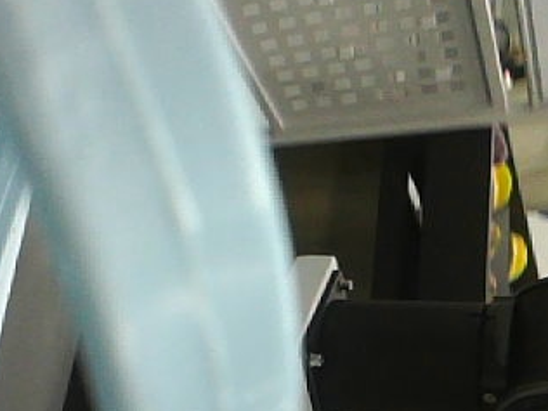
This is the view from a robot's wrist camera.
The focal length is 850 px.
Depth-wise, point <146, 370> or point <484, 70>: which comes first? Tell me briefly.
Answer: Should be point <146, 370>.
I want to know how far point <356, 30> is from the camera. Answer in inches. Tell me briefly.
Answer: Estimated at 50 inches.
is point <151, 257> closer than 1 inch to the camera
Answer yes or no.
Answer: no
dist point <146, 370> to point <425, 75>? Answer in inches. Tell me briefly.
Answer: About 52 inches.
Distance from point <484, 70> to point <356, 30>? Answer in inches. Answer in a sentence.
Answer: They're about 8 inches apart.
